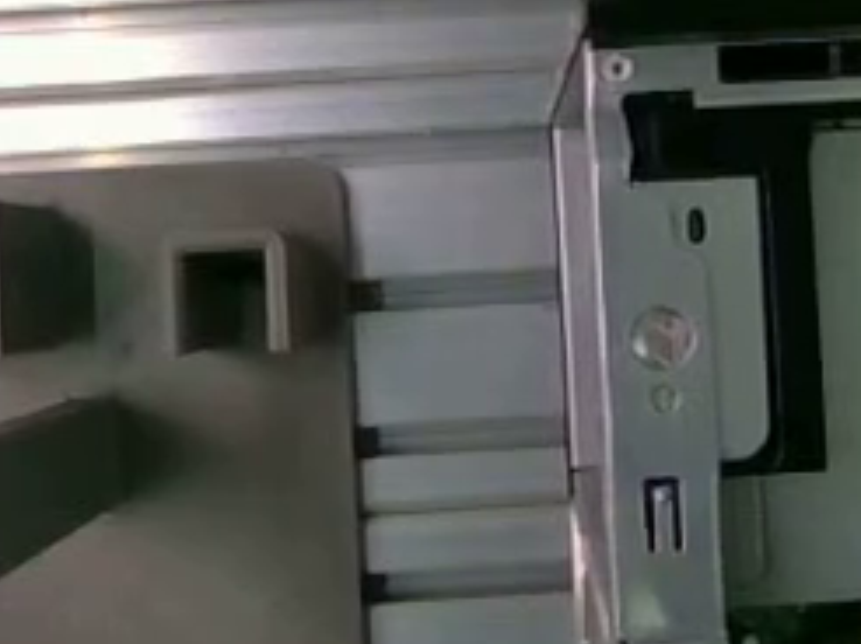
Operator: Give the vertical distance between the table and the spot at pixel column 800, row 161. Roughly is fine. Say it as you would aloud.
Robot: seventeen centimetres
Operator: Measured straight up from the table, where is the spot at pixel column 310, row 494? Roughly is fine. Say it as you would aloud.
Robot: zero centimetres
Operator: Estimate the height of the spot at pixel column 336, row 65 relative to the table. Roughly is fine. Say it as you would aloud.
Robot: zero centimetres
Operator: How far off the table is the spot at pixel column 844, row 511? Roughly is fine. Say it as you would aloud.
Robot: sixteen centimetres
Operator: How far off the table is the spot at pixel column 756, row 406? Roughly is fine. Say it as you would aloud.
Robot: seventeen centimetres
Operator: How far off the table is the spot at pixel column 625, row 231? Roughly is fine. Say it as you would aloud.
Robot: seventeen centimetres
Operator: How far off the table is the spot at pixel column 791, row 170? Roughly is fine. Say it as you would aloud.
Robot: seventeen centimetres
